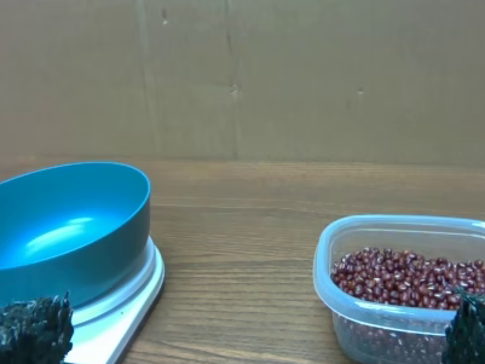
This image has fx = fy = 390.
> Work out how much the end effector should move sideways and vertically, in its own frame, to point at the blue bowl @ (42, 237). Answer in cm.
21.9 cm left; 14.5 cm down
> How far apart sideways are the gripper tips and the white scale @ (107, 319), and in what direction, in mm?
128 mm left
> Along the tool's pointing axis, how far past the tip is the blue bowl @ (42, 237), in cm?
25.0 cm
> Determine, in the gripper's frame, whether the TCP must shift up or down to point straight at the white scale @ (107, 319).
down
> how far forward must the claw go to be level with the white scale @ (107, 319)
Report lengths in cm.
16.5 cm
